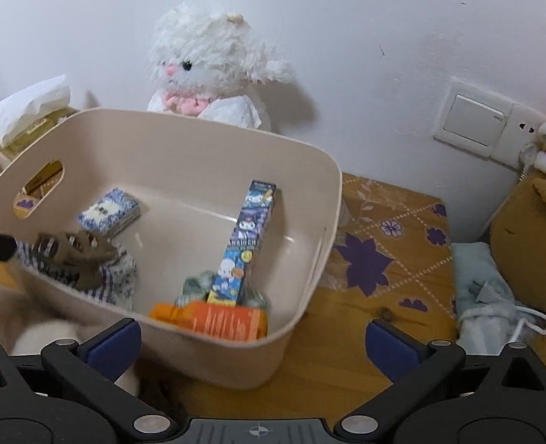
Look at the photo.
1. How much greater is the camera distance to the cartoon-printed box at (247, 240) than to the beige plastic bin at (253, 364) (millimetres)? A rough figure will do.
100 mm
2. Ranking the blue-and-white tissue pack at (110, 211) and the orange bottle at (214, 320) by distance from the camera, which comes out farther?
the blue-and-white tissue pack
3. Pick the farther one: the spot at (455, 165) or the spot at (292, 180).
the spot at (455, 165)
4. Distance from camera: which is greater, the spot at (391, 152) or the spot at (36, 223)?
the spot at (391, 152)
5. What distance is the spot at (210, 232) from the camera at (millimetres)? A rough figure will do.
368 mm
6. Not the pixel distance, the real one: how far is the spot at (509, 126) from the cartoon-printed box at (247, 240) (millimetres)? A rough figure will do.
322 mm
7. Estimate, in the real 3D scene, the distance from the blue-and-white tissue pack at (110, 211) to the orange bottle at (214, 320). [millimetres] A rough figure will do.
215 mm
